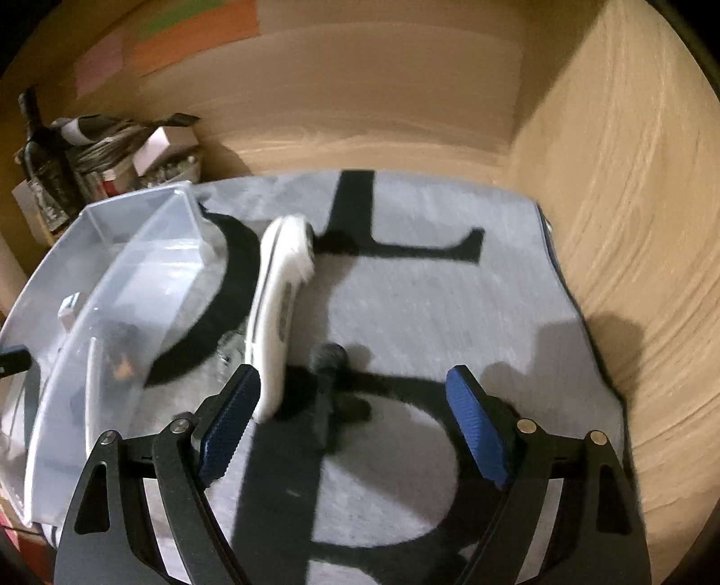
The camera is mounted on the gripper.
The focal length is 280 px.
Give the depth of pixel (267, 240) relative to the camera. In centimeters, please.
roughly 18.8 cm
Estimate the distance from the camera to pixel (338, 488). In centimeters, please.
roughly 11.3 cm
How far is pixel (539, 132) located from pixel (139, 250)? In centimeters, please.
roughly 44.3 cm
Depth check: is pixel (402, 99) in front of pixel (139, 250) from the camera's point of view?
no
Need depth of pixel (539, 132) from the camera. In centimeters, please.
roughly 20.6 cm
Pixel (555, 308) or pixel (434, 449): which one is nearer the camera?
pixel (434, 449)
What distance separates pixel (434, 449) from pixel (338, 488)? In centimeters, please.
roughly 5.3 cm
